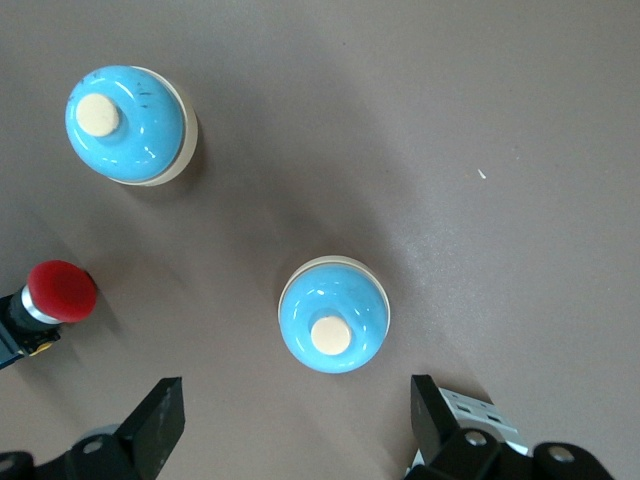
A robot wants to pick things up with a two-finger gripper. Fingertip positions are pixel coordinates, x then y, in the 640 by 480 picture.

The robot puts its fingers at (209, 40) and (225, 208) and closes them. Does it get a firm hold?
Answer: No

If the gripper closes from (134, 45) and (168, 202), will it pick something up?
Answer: Yes

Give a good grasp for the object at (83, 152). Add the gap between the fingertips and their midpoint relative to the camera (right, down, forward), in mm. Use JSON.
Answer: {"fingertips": [[125, 200], [157, 49]], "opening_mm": 83, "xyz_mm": [-99, -63, 210]}

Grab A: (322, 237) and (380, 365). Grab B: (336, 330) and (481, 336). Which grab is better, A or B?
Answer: A

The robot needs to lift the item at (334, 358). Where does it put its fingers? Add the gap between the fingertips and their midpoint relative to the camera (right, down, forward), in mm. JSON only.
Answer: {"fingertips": [[265, 300], [408, 317]], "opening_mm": 80, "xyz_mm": [8, 38, 217]}

